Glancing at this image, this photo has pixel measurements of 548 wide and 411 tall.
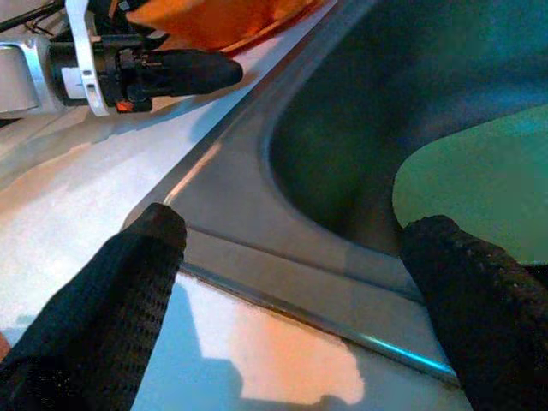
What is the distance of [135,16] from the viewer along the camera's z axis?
0.268 meters

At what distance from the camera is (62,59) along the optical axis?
244 mm

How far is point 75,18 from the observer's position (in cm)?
23.6

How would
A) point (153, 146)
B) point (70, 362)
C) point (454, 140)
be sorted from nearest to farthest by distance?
1. point (70, 362)
2. point (153, 146)
3. point (454, 140)

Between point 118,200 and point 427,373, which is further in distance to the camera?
point 118,200

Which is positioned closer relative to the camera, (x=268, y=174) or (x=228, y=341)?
(x=228, y=341)

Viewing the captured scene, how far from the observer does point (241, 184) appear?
0.554 ft

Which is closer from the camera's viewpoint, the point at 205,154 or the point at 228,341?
the point at 228,341

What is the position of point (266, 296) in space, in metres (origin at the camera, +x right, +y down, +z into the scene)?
(-0.003, 0.033, 0.118)

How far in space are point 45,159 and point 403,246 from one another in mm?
342

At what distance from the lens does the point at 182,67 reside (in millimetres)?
251

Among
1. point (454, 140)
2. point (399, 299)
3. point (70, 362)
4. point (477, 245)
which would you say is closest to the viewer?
point (70, 362)

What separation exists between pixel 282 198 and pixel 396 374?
0.086m

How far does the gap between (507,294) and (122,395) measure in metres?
0.074

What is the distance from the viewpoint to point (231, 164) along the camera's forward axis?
184 mm

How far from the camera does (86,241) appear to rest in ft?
0.634

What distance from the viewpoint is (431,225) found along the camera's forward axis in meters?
0.088

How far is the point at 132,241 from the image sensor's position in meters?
0.076

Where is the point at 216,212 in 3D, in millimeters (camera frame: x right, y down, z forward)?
(-27, 5, 158)

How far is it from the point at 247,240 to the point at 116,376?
0.079m

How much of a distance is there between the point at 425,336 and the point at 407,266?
0.019 meters

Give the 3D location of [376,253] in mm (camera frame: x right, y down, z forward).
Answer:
(34, 18, 115)

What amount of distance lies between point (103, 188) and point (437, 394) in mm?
221
